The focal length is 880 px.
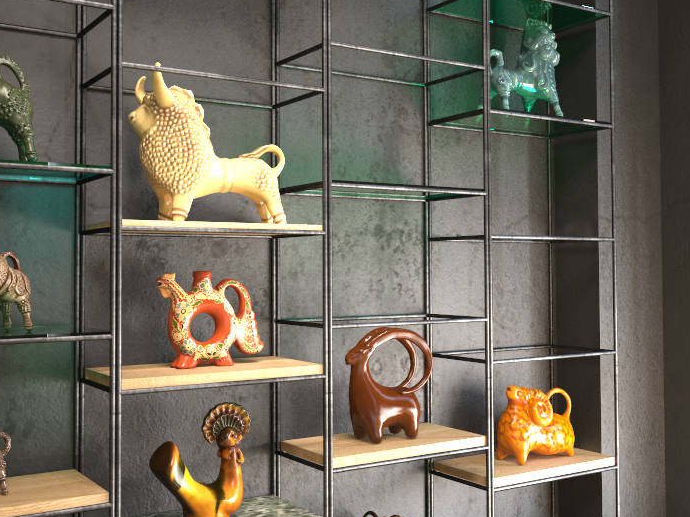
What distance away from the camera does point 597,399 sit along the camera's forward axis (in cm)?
269

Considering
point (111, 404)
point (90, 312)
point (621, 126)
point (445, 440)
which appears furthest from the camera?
point (621, 126)

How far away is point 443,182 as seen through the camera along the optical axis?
2603mm

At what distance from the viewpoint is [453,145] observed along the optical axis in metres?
2.62

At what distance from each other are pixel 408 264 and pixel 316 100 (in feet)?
1.77

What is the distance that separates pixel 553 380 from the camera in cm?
281

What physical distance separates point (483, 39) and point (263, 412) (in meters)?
1.14

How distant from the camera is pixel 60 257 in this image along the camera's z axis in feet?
6.61

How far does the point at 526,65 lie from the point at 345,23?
1.84ft

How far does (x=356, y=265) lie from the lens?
8.00ft

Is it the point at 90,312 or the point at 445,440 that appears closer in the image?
the point at 90,312

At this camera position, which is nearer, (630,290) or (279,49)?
(279,49)

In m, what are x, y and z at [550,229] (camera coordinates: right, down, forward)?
(0.66, -0.09, 2.82)

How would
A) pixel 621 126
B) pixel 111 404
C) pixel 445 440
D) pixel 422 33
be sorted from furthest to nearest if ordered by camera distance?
pixel 621 126, pixel 422 33, pixel 445 440, pixel 111 404

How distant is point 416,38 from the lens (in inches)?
101

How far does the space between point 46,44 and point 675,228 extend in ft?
6.37

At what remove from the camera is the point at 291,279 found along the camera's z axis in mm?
2327

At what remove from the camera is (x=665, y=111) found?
283cm

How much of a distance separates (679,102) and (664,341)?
0.77 m

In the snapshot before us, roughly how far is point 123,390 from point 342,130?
0.97 metres

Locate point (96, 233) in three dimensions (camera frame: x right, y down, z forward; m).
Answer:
(-0.54, -0.06, 1.95)

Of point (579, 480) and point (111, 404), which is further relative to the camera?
point (579, 480)

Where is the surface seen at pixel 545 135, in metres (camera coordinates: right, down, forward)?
(0.64, -0.40, 2.81)
